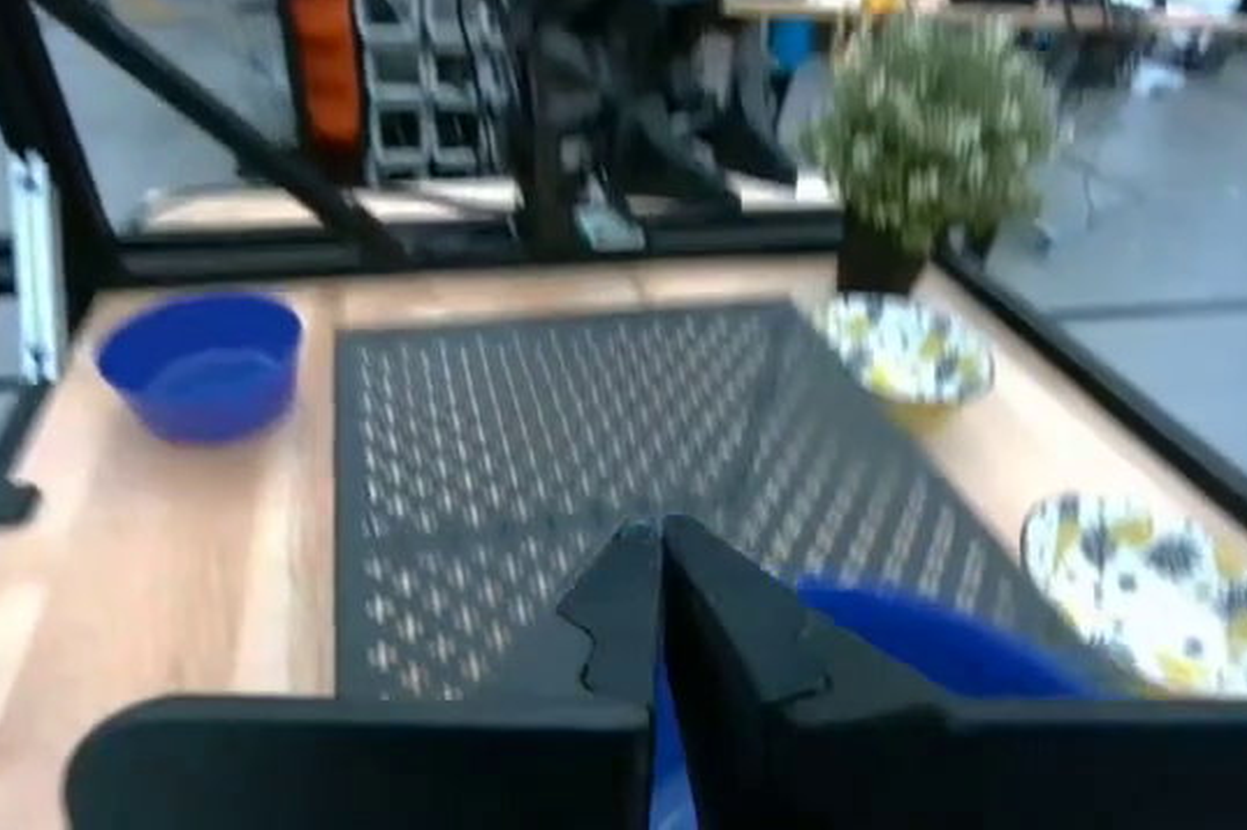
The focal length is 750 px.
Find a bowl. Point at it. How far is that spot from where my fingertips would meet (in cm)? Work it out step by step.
Where the fingertips would meet: at (649, 543), depth ≈ 10.9 cm
Bowl: at (195, 362), depth ≈ 50.6 cm
Forward = object depth - fingertip depth = 50.6 - 10.9 = 39.7 cm
Right of the fingertips ≈ -27.2 cm
Down from the fingertips ≈ -5.5 cm
Distance = sqrt(forward^2 + right^2 + down^2) = sqrt(39.7^2 + (-27.2)^2 + (-5.5)^2) = 48.4 cm
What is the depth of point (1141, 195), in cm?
298.8
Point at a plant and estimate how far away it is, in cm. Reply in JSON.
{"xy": [932, 137], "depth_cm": 50.5}
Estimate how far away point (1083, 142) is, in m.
3.381
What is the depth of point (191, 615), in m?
0.360
